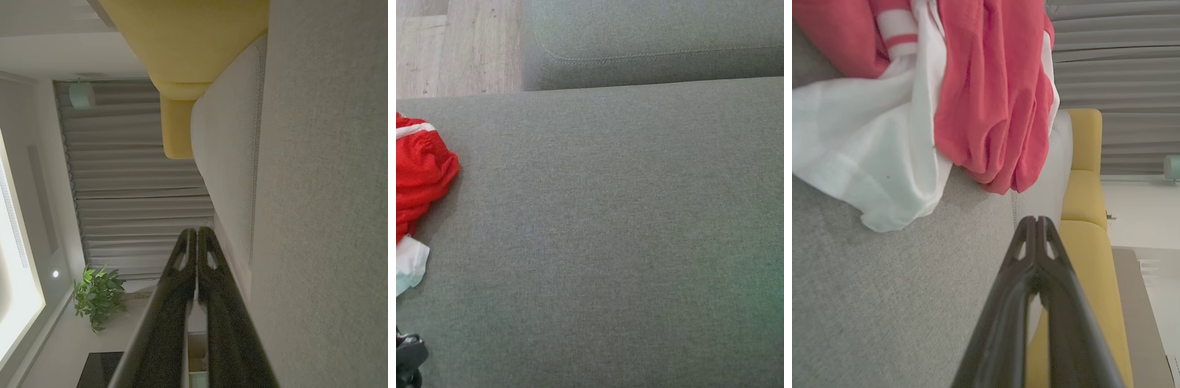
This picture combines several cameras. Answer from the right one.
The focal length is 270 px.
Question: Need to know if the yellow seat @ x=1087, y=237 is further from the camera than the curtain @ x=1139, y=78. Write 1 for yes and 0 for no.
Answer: 0

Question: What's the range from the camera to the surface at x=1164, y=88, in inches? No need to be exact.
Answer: The z-distance from the camera to the surface at x=1164, y=88 is 120 in.

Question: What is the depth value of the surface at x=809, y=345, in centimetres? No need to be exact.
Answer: The surface at x=809, y=345 has a depth from the camera of 13 cm.

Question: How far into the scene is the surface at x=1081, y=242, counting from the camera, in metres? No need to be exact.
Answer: The depth of the surface at x=1081, y=242 is 1.47 m.

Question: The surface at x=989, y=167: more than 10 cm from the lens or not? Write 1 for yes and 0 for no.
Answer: 1

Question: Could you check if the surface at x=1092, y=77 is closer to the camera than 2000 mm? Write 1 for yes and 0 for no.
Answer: 0

